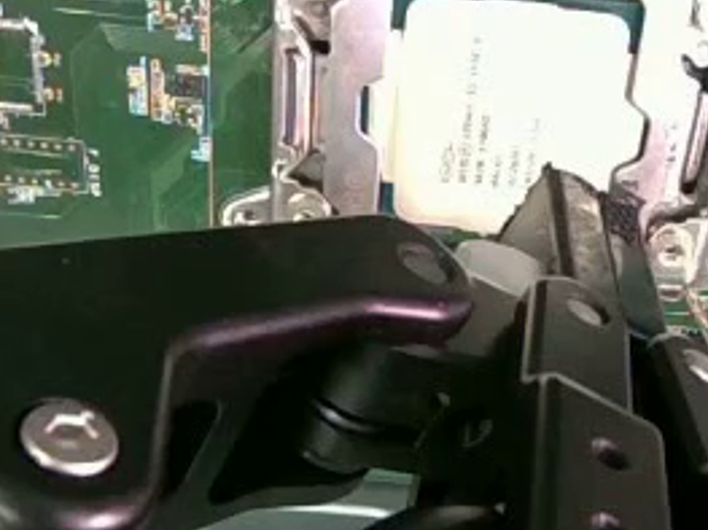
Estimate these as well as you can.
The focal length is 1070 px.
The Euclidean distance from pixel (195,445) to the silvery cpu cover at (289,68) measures 10.6 cm.
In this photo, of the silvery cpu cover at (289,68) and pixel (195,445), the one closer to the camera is pixel (195,445).
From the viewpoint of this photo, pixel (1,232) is 21.9 cm away.
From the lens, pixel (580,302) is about 11.8 cm away.
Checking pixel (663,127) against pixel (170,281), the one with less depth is pixel (170,281).
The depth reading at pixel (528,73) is 18.3 cm.
